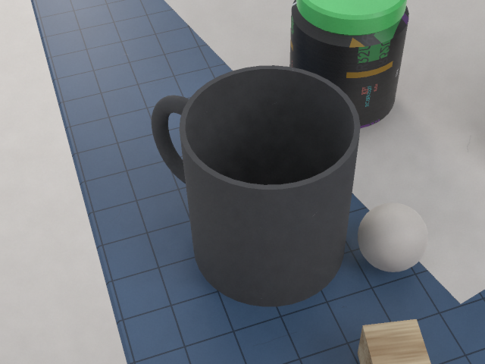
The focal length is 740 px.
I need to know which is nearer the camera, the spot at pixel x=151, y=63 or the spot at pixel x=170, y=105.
the spot at pixel x=170, y=105
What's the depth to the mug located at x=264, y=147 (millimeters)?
roughly 448 millimetres
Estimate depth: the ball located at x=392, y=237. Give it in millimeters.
roughly 404 millimetres
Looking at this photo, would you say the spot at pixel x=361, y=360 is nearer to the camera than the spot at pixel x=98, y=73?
yes
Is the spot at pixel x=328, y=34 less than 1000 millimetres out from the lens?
yes
